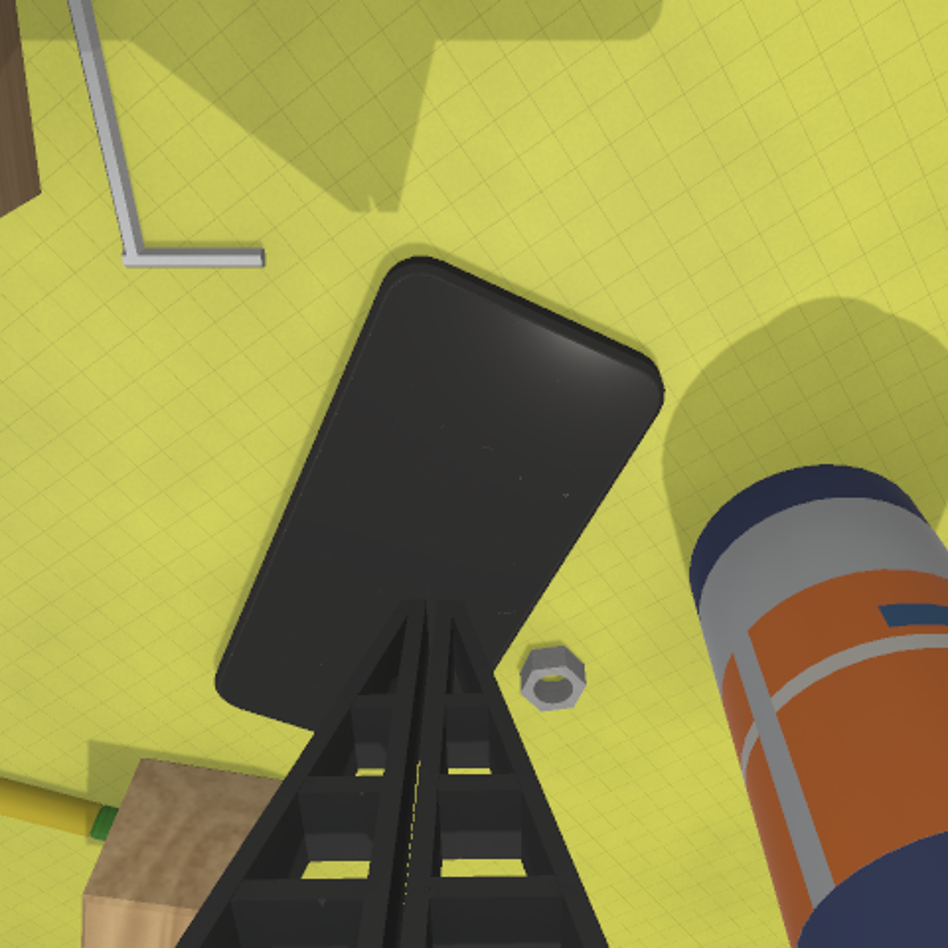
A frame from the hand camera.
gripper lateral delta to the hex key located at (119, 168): Left: 2.6 in.
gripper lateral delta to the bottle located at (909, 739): Right: 3.0 in.
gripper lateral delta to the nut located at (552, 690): Right: 0.9 in.
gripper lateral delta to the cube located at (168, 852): Left: 3.3 in.
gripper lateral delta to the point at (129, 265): Left: 2.7 in.
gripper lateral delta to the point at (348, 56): Left: 0.8 in.
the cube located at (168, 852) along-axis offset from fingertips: 2.8 in.
